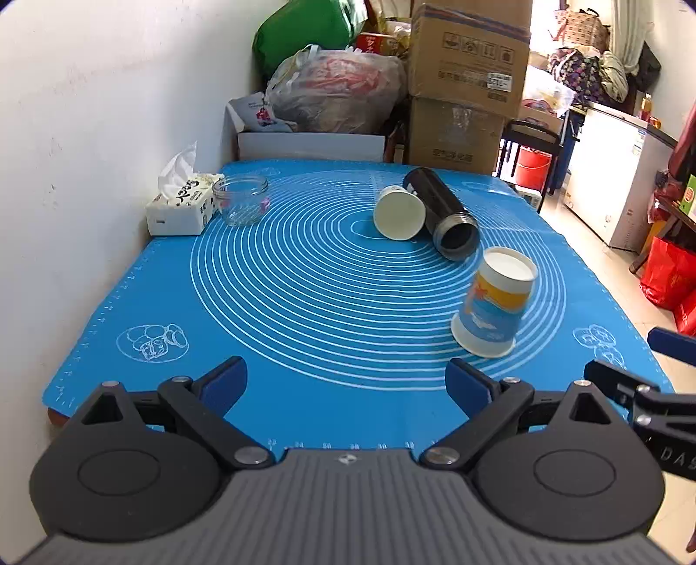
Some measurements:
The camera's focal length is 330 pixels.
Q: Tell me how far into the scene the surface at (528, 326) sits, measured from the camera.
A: 307mm
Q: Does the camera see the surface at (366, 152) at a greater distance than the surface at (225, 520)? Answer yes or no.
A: Yes
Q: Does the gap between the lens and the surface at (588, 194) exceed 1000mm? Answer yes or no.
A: Yes
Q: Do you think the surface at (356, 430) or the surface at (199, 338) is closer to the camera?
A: The surface at (356, 430)
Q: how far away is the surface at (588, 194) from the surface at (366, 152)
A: 1874mm
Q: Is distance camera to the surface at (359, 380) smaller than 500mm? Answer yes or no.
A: Yes
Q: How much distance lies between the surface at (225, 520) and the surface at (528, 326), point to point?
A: 340mm
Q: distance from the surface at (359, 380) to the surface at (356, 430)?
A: 45mm
